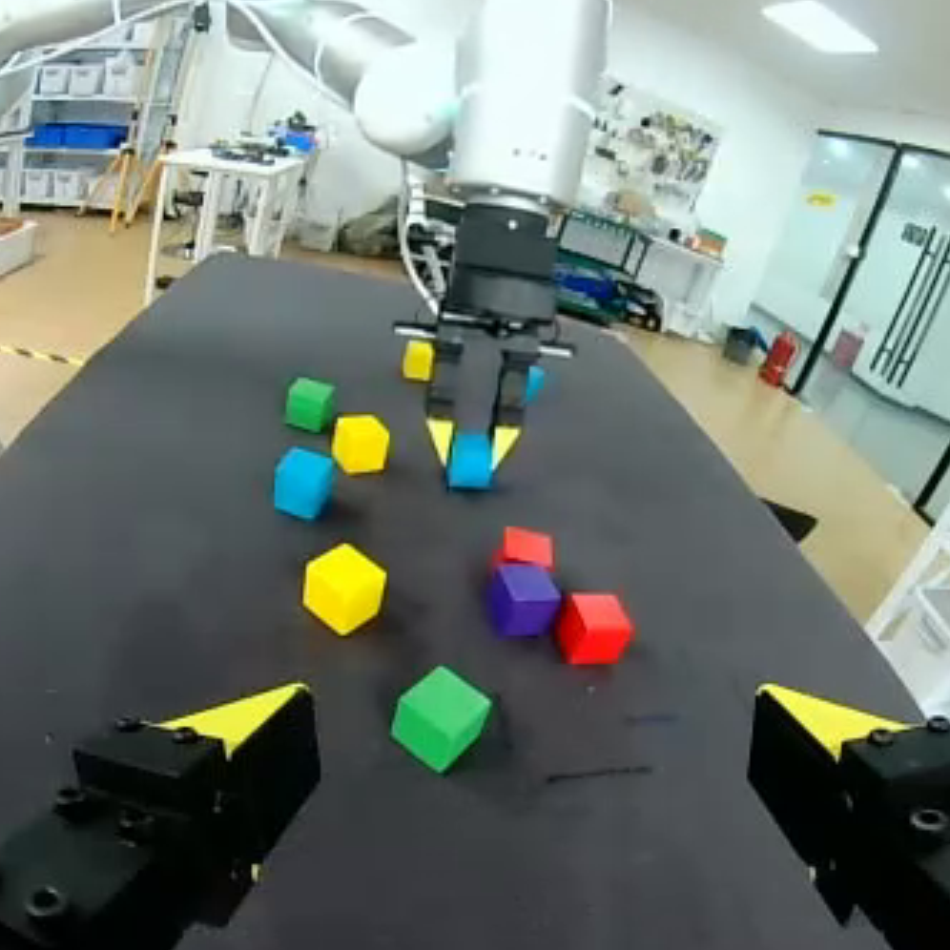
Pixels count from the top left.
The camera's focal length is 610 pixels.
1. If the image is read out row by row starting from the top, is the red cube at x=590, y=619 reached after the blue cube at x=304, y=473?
yes
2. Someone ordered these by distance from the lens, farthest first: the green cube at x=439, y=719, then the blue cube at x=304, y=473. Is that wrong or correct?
wrong
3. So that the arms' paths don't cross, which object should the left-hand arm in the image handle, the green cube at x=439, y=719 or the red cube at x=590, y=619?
the green cube
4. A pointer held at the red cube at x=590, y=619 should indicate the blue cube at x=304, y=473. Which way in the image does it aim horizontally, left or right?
left
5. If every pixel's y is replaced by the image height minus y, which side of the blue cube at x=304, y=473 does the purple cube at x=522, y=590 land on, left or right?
right
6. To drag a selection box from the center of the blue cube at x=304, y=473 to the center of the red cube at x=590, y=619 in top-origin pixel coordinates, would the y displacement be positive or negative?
positive
